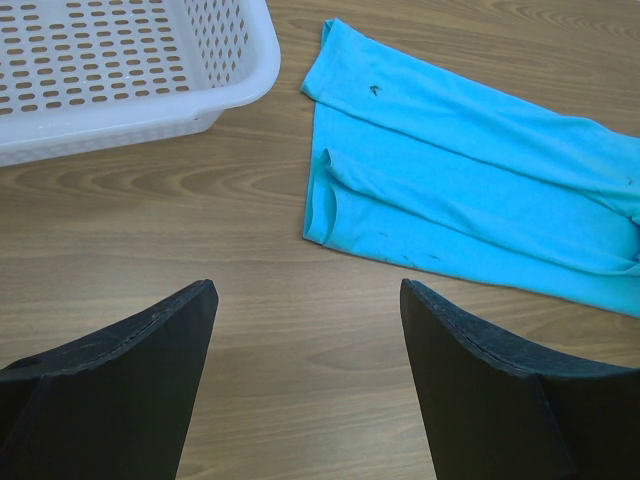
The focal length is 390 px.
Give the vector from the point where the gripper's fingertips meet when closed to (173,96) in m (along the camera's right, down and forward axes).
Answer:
(-0.076, -0.098, 0.065)

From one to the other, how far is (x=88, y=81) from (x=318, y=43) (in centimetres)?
20.7

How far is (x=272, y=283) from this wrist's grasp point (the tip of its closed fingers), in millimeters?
168

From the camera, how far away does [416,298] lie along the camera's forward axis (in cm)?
12.6

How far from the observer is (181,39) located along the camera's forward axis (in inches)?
13.23

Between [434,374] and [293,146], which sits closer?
[434,374]

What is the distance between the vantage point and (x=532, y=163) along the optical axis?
0.413 metres

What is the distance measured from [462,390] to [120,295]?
263 millimetres

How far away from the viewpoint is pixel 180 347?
11.4 cm

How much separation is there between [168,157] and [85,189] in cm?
6.5

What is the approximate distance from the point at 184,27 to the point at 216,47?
2.66 inches

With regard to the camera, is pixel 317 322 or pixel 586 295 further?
pixel 586 295

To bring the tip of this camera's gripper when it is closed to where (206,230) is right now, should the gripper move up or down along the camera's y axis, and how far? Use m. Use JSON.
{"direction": "up", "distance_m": 0.028}

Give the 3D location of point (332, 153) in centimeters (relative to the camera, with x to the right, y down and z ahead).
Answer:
(0.8, -7.9, 33.4)

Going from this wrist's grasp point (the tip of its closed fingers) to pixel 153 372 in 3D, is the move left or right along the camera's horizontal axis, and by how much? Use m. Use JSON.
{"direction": "left", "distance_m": 0.036}

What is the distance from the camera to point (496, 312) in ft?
1.201

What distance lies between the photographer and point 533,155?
0.417 m

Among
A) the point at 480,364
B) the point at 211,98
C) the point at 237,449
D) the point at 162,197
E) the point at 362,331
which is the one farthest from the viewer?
the point at 362,331

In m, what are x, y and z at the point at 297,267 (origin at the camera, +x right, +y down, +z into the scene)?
(-0.021, 0.018, 0.322)

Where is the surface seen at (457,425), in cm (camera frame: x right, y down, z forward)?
(3.1, 4.1, 9.0)

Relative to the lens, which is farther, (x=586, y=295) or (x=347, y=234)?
(x=586, y=295)

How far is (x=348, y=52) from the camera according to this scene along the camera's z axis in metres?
0.375

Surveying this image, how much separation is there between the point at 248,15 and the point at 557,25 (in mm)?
439

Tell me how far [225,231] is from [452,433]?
25.2 cm

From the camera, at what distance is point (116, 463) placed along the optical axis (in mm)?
80

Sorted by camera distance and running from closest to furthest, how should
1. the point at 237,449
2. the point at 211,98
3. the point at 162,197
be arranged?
the point at 211,98 → the point at 237,449 → the point at 162,197

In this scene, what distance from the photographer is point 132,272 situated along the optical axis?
286 mm
